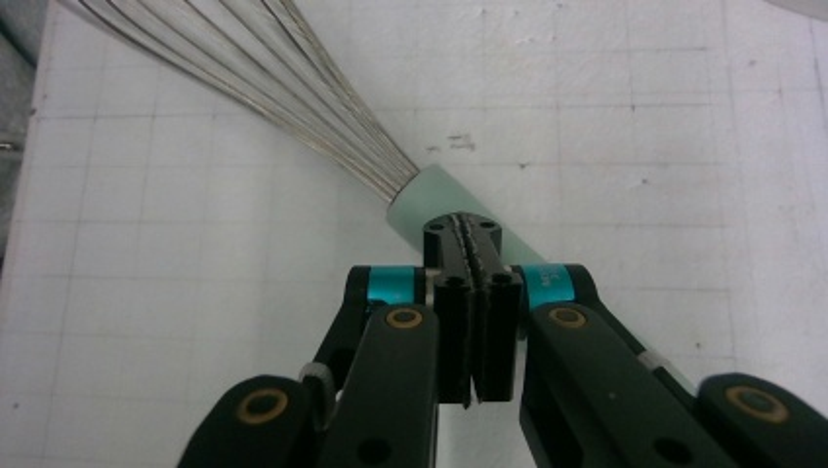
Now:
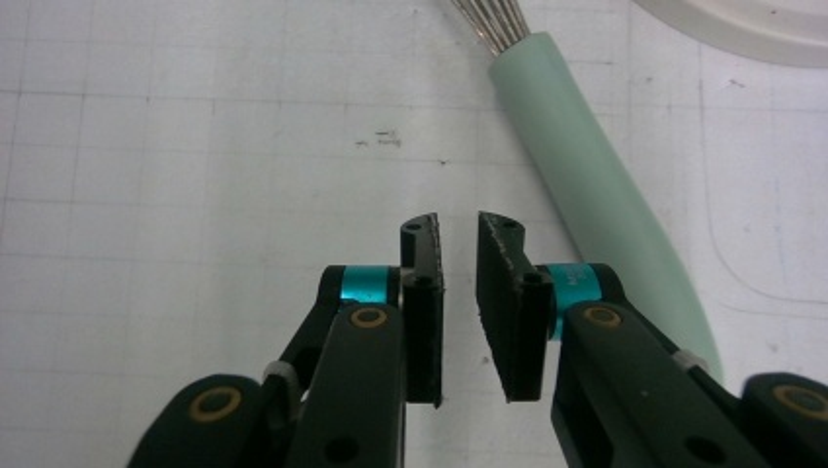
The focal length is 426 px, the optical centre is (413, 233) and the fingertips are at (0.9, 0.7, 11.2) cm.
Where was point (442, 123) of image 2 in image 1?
[518, 124]
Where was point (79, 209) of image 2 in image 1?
[146, 229]
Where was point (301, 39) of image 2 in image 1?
[366, 47]
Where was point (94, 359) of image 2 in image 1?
[159, 385]
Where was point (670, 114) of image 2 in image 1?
[782, 98]
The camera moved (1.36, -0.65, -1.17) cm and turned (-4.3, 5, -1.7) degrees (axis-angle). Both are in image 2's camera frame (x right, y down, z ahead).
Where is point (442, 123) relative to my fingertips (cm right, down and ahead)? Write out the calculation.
In image 1: (518, 124)
Lens distortion: small
Without the rotation = (518, 124) rotated by (4.3, -5, 1.7) degrees = (485, 94)
Disparity in x = 485 - 442 = 43 px
Pixels from centre = 485 - 413 = 72 px
Depth = (focal length * move right - pixels from centre * move ahead) / disparity = (426 * 1.36 - 72 * (-1.17)) / 43 = (579.36 - (-84.24)) / 43 = 663.6 / 43 = 15.4 cm
Right of the camera = (x - centre x) * depth / focal length = (442 - 413) * 15.4 / 426 = 1.0 cm
Down from the camera = (y - centre y) * depth / focal length = (123 - 233) * 15.4 / 426 = -4.0 cm
Offset = (right, down, depth) - fingertips = (1.0, -4.0, 15.4) - (0.9, 0.7, 11.2) = (0.1, -4.7, 4.2) cm
Is that point where the fingertips would close? no
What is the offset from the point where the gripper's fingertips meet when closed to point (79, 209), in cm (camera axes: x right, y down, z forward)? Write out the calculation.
In image 1: (146, 229)
Lens distortion: small
Without the rotation = (146, 229) rotated by (4.3, -5, 1.7) degrees = (90, 187)
Disparity in y = 187 - 209 = -22 px
Pixels from centre = 187 - 233 = -46 px
Depth = (focal length * move down - pixels from centre * move ahead) / disparity = (426 * (-0.65) - (-46) * (-1.17)) / (-22) = (-276.9 - 53.82) / (-22) = -330.72 / (-22) = 15.0 cm
Right of the camera = (x - centre x) * depth / focal length = (79 - 413) * 15.0 / 426 = -11.8 cm
Down from the camera = (y - centre y) * depth / focal length = (209 - 233) * 15.0 / 426 = -0.8 cm
Offset = (right, down, depth) - fingertips = (-11.8, -0.8, 15.0) - (0.9, 0.7, 11.2) = (-12.7, -1.5, 3.8) cm
Is that point where the fingertips would close? no
